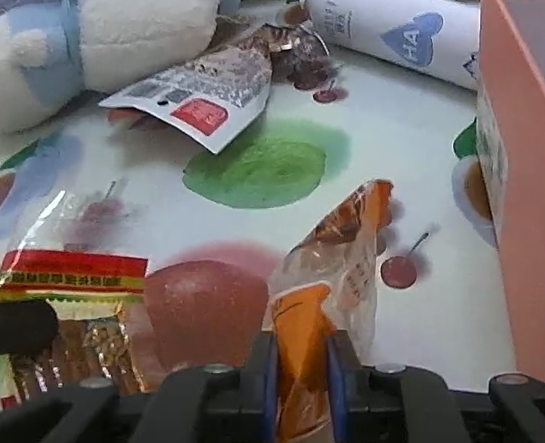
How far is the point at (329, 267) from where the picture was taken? The distance between the lens and the point at (329, 267) is 150 millimetres.
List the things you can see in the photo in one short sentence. There are several wrappers or packets, a white and blue plush item, a white cylinder, a pinkish box-like object and a dark gripper on a fruit-patterned cloth.
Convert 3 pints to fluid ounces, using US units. 48 fluid ounces
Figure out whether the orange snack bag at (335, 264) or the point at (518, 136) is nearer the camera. Of the point at (518, 136) and the orange snack bag at (335, 264), nearest the camera position is the orange snack bag at (335, 264).
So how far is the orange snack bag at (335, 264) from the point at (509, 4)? The estimated distance from the point at (509, 4) to the orange snack bag at (335, 264) is 206 millimetres.
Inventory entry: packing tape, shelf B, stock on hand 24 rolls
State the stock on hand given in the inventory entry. 24 rolls
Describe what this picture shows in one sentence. A dark gripper is at a clear and orange wrapper on a pale, fruit-patterned surface with other packets and objects around it.
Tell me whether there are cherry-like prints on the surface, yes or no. Yes, there are.
